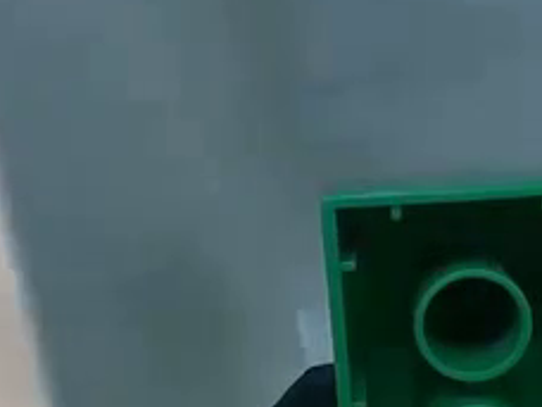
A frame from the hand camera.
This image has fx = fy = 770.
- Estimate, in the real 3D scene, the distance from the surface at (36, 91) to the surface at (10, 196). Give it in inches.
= 1.0
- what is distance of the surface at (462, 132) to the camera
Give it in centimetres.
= 15.4
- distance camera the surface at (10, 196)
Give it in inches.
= 7.3
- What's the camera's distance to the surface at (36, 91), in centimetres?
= 18.0
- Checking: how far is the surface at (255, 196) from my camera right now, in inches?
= 6.7
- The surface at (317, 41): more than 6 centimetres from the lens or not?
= Yes.
